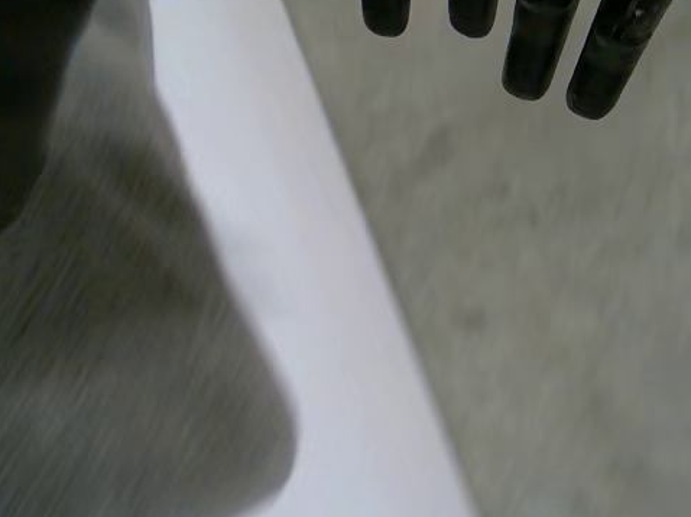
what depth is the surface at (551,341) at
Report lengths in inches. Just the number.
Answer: 22.1
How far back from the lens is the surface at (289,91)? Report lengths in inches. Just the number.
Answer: 22.8
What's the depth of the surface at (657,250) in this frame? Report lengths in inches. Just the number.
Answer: 20.6
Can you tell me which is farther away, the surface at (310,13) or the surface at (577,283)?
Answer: surface at (310,13)
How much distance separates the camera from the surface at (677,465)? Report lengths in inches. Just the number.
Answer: 20.4
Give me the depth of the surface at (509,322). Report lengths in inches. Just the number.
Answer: 22.7
